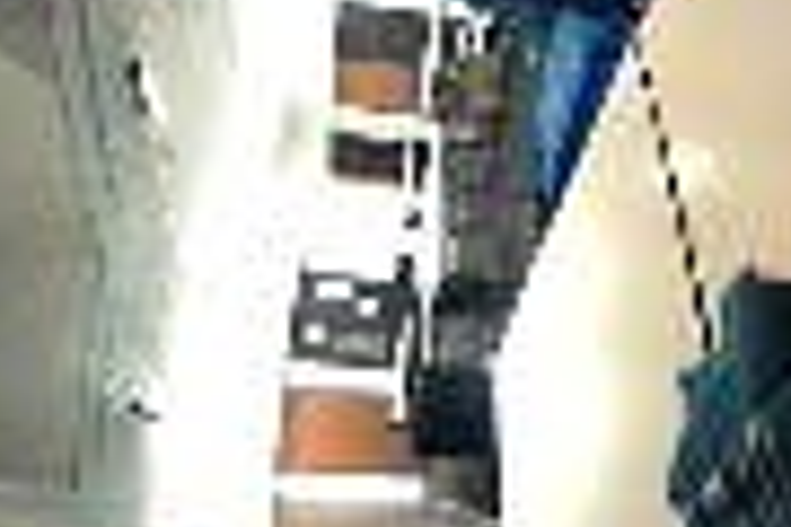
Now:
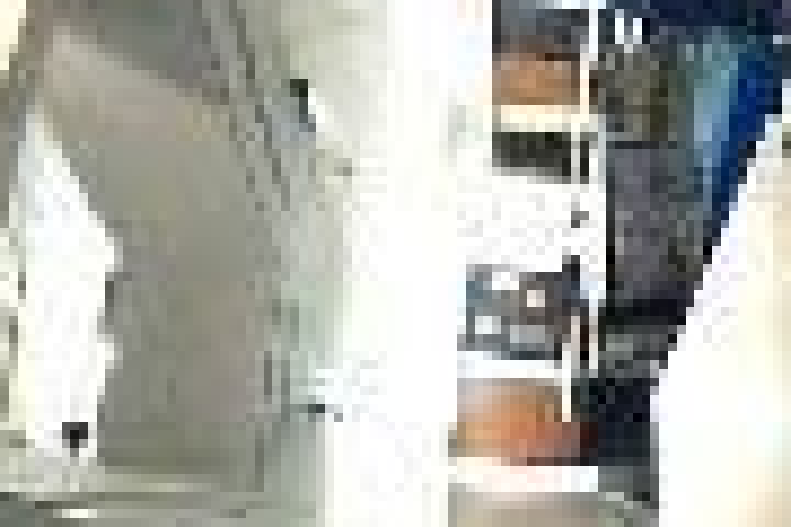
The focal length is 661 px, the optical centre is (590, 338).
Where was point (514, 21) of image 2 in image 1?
[358, 23]
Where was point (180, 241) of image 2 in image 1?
[2, 230]
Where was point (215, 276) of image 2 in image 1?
[36, 269]
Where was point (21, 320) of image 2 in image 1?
out of view
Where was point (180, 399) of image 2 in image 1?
out of view
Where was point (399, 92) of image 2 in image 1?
[237, 88]
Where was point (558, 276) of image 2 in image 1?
[390, 283]
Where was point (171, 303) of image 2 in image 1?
out of view
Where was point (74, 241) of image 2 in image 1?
out of view
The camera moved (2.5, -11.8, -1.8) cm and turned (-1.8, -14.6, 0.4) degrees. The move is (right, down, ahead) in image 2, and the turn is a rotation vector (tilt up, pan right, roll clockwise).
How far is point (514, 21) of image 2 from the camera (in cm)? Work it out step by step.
In image 1: (358, 23)
Lens distortion: too large to triangulate
Depth ≈ 588.1 cm
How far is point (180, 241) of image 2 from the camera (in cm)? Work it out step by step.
In image 1: (2, 230)
Lens distortion: too large to triangulate
Depth ≈ 408.4 cm
